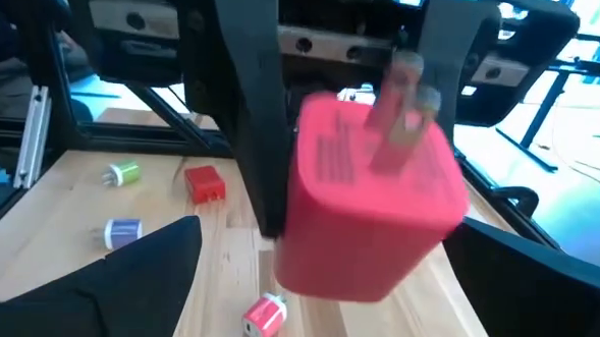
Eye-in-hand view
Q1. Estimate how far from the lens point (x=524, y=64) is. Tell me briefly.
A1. Looks like 13.5 cm.

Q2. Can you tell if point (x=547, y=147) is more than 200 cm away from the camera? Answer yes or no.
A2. yes

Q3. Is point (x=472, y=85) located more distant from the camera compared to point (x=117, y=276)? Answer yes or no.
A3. yes

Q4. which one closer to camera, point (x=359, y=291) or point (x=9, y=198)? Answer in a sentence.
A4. That's point (x=359, y=291).

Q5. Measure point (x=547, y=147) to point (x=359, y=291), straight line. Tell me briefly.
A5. About 375.5 cm.

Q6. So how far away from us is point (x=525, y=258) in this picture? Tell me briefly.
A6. Roughly 7.5 cm.

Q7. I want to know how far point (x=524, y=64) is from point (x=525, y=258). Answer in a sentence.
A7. The distance is about 9.6 cm.

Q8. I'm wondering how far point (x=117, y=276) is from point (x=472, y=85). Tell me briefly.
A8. Straight line: 14.8 cm.

